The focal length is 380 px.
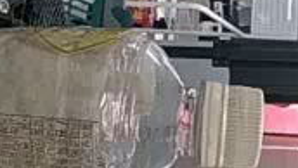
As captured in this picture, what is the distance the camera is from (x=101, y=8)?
57.1 cm

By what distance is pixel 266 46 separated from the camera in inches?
58.49

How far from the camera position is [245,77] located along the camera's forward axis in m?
1.53

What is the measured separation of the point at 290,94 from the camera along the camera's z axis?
1.52m

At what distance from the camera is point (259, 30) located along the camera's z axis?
1531 millimetres

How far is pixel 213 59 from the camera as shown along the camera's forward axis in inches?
59.67

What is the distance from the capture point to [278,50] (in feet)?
4.76

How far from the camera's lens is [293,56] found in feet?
4.72

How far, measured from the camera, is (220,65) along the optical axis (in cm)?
152.6
